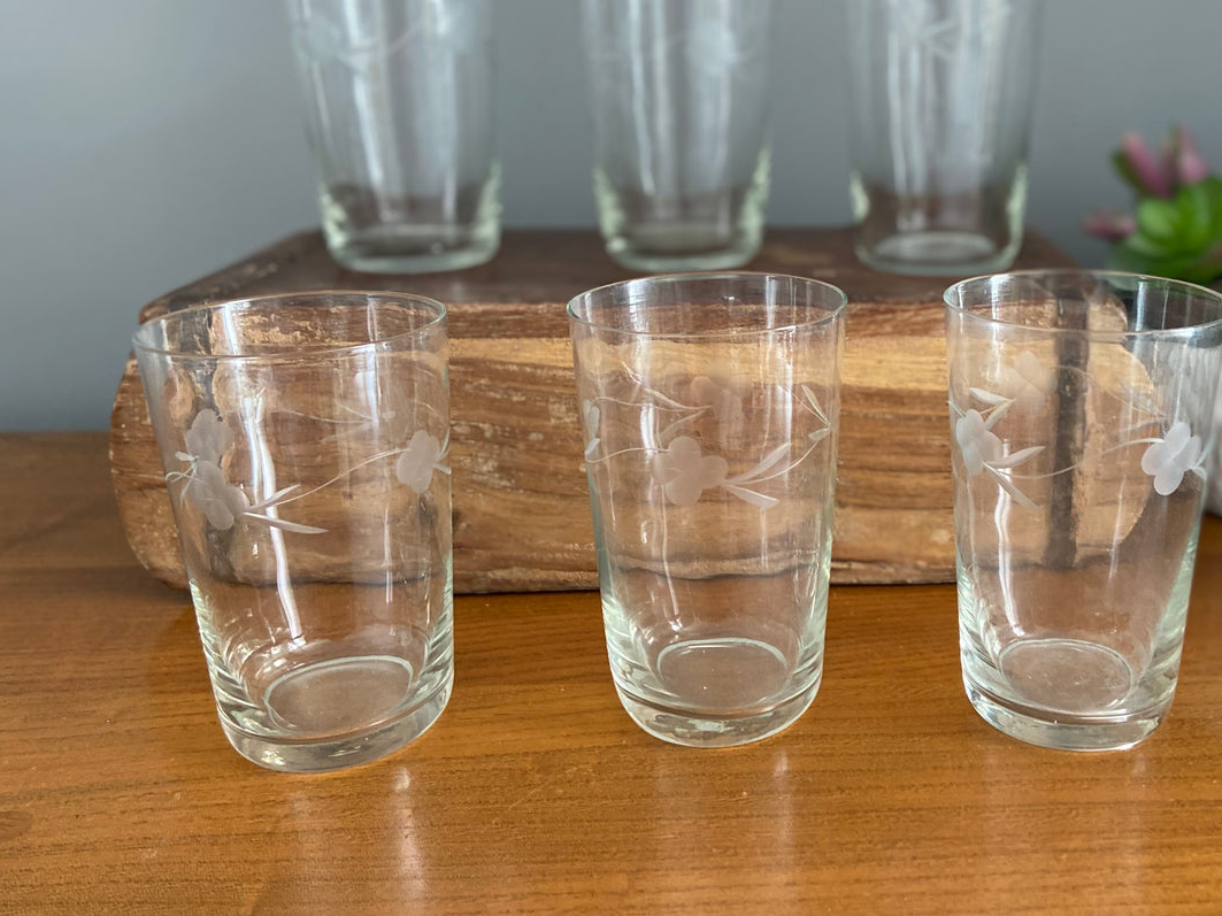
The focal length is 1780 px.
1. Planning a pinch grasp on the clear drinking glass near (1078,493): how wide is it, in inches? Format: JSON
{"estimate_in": 2.5}
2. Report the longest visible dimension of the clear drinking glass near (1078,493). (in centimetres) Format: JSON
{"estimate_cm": 12.0}
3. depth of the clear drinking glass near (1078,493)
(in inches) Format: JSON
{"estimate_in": 17.4}
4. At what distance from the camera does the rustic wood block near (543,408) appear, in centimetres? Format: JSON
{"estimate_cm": 51.6}
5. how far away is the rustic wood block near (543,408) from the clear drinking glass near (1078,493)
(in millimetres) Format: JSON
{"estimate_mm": 164}
